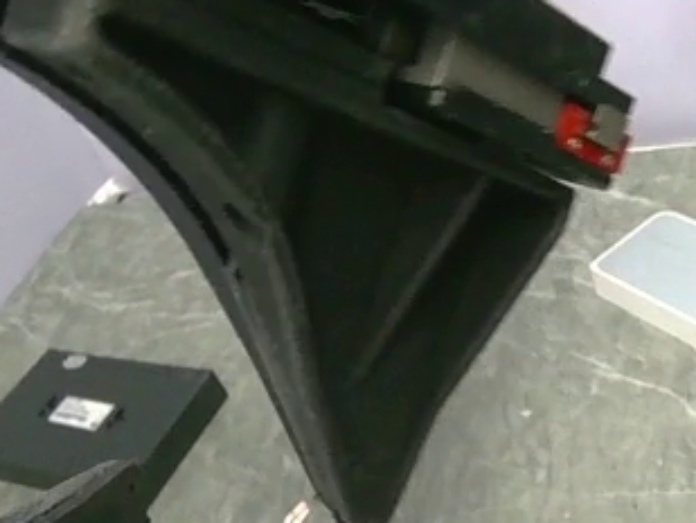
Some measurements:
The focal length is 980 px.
Estimate the distance between the camera and pixel (679, 147).
(A) 47 centimeters (B) 32 centimeters (C) 70 centimeters (D) 104 centimeters
Answer:
C
Depth-wise, which is further back, pixel (519, 415) or pixel (552, 98)?
(A) pixel (552, 98) (B) pixel (519, 415)
Answer:
B
Along the viewing direction, how far away is pixel (577, 152)?
(A) 29 centimeters (B) 17 centimeters
Answer:
B
Which is closest to the camera between pixel (390, 242) and pixel (442, 14)?
(A) pixel (390, 242) (B) pixel (442, 14)
Answer:
B
